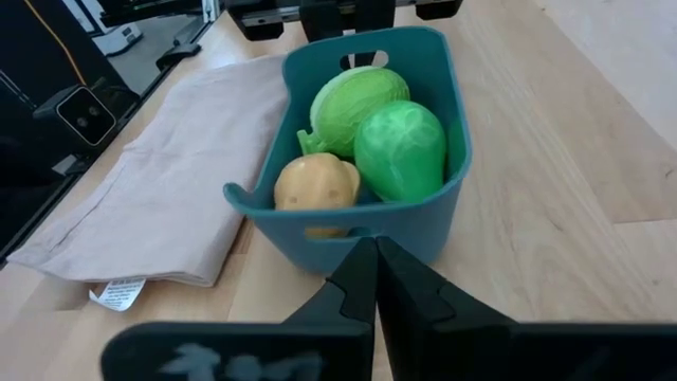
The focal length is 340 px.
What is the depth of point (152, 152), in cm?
27.5
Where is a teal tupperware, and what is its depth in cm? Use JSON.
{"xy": [415, 223], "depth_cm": 13.2}
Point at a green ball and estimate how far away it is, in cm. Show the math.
Pixel: (400, 139)
Edges: (354, 151), (445, 151)
Apparent size = 445 - 354 = 91 px
True size ≈ 4.6 cm
Depth = focal length × true size / apparent size = 340 × 4.6 / 91 = 17.2 cm
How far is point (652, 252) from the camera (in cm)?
14.6
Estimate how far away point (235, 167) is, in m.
0.236
